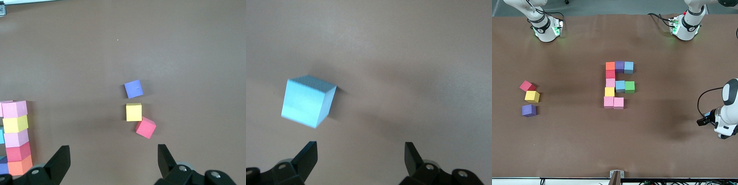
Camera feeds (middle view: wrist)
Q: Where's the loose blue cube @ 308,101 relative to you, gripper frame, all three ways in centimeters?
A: left: 8.4 cm; up: 4.5 cm; forward: 6.5 cm
